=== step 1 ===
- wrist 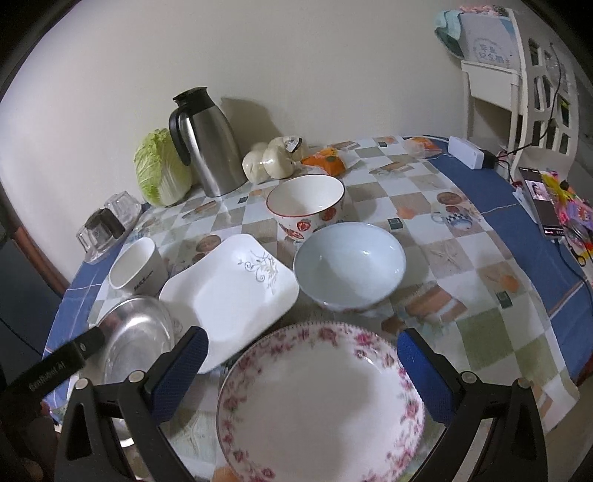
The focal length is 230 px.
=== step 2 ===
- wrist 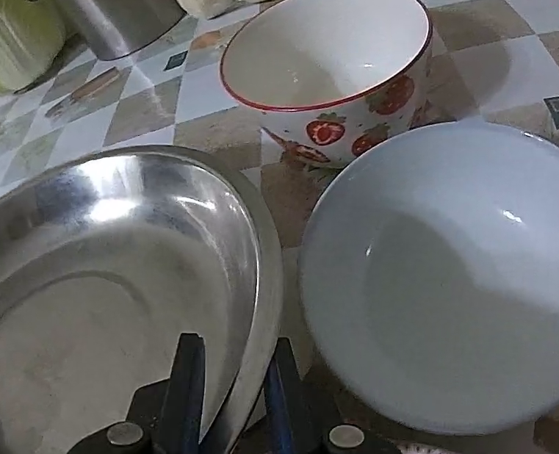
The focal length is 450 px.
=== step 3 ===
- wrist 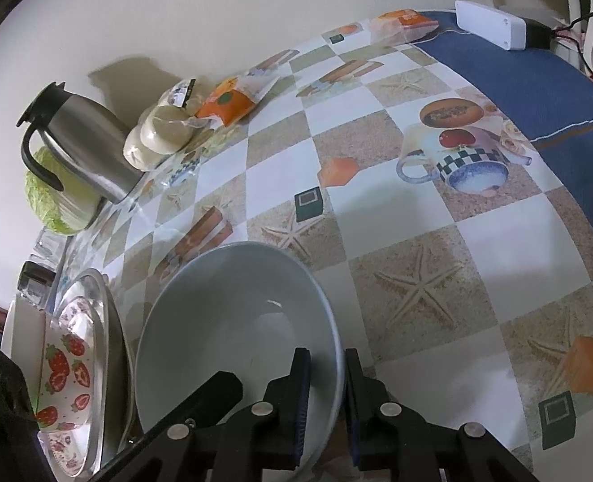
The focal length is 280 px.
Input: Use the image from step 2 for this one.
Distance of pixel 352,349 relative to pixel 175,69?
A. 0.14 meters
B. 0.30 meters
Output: B
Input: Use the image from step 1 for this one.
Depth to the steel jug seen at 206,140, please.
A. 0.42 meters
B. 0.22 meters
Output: A
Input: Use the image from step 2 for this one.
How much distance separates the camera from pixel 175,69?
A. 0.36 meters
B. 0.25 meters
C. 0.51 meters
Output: A
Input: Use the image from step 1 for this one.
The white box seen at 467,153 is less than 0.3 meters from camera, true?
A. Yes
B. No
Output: B
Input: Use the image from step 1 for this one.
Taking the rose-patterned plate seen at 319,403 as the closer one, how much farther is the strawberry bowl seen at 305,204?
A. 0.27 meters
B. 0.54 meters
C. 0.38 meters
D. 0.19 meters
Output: D
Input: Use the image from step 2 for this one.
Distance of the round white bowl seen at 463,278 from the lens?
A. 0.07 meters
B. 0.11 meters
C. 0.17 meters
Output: C
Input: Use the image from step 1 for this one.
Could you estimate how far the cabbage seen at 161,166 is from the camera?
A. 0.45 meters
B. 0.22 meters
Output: A
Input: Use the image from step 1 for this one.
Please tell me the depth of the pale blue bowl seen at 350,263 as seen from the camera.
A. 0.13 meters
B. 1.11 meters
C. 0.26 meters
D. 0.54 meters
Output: C
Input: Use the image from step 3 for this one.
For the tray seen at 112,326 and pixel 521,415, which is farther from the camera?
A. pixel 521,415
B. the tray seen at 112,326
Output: B
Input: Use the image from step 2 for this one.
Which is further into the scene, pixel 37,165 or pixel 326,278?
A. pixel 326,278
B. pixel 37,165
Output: B
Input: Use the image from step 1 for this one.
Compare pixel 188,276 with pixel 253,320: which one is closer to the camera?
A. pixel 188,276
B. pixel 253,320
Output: B
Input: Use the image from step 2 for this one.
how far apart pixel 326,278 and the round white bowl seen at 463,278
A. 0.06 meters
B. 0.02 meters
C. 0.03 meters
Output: A
